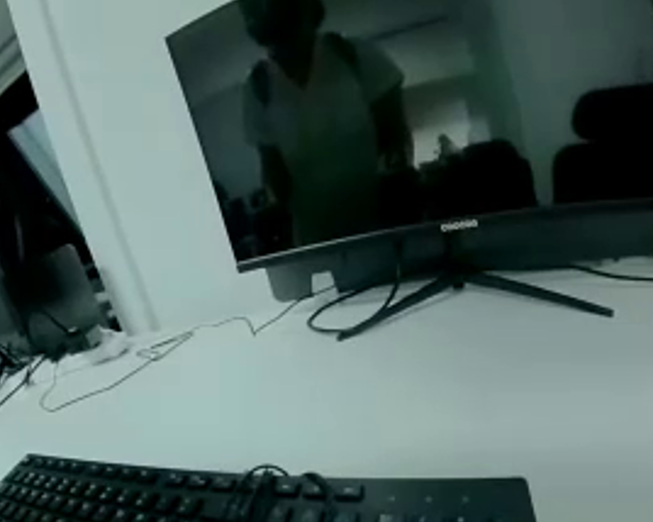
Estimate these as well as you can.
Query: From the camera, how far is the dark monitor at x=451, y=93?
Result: 44.3 cm
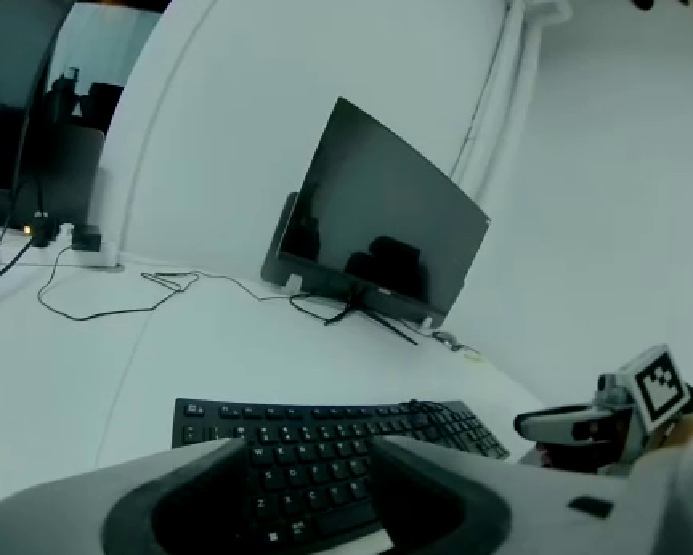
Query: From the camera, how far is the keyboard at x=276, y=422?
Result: 17.4 cm
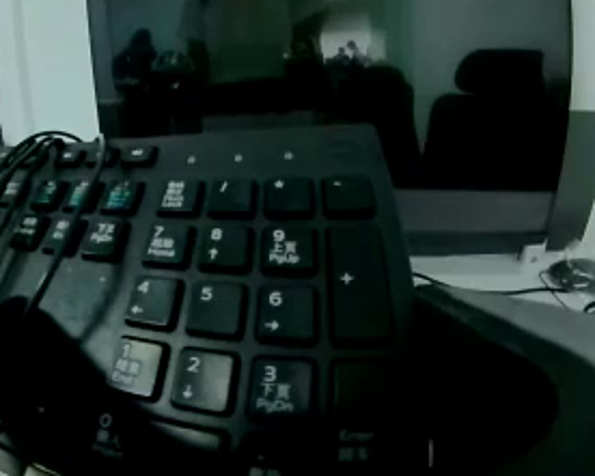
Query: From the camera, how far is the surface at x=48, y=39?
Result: 47.1 cm
